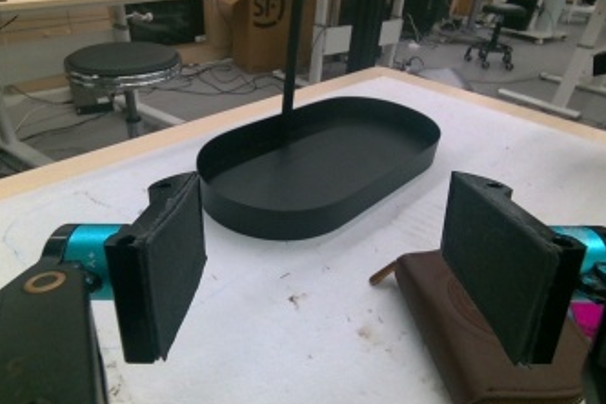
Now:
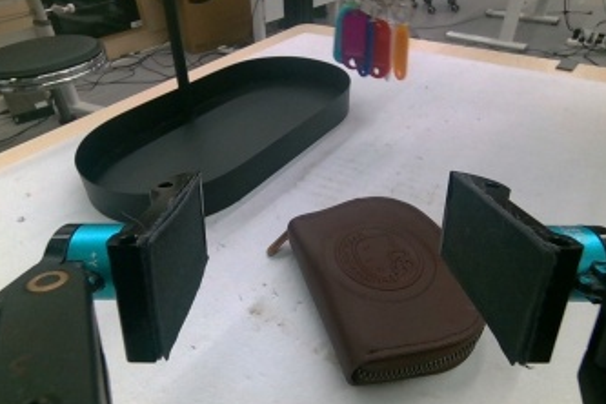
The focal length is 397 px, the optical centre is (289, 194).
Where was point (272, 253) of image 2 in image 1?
[374, 283]
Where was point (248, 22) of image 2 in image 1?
[306, 52]
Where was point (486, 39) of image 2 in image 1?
[539, 101]
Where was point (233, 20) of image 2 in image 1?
[291, 48]
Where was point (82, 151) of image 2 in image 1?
[200, 160]
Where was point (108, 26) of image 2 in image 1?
[172, 36]
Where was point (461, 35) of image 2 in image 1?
[513, 94]
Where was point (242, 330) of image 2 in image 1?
[353, 349]
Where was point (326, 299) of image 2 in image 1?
[440, 334]
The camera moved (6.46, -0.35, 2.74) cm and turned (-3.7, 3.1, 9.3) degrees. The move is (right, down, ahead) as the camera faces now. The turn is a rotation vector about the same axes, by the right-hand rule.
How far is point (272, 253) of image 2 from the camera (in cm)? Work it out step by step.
Match in image 1: (374, 283)
Lens distortion: small
With the camera's turn undone = (374, 283) rotated by (3.7, -3.1, -9.3) degrees = (362, 243)
Shift in x = 362 − 272 = 90 px
Pixels from centre = 362 − 289 = 73 px
Depth = (focal length × move right − pixels from centre × move ahead) ÷ shift = (397 × 6.46 − 73 × 2.74) ÷ 90 = (2564.62 − 200.02) ÷ 90 = 2364.6 ÷ 90 = 26.3 cm
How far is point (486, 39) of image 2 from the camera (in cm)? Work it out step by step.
Match in image 1: (539, 101)
Lens distortion: small
With the camera's turn undone = (539, 101) rotated by (3.7, -3.1, -9.3) degrees = (495, 40)
Shift in x = 495 − 486 = 9 px, too small to triangulate
Depth ≈ 248.5 cm
